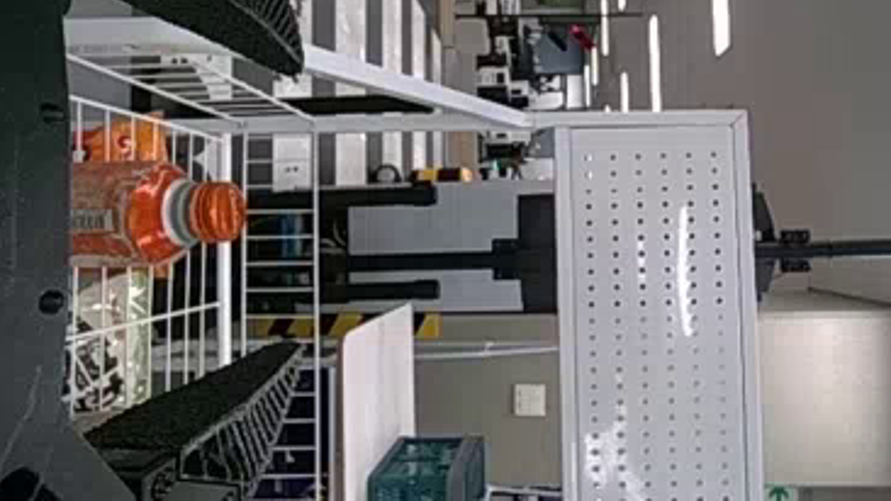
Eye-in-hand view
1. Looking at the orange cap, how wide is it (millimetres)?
about 31 mm
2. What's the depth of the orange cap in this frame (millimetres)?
about 314 mm
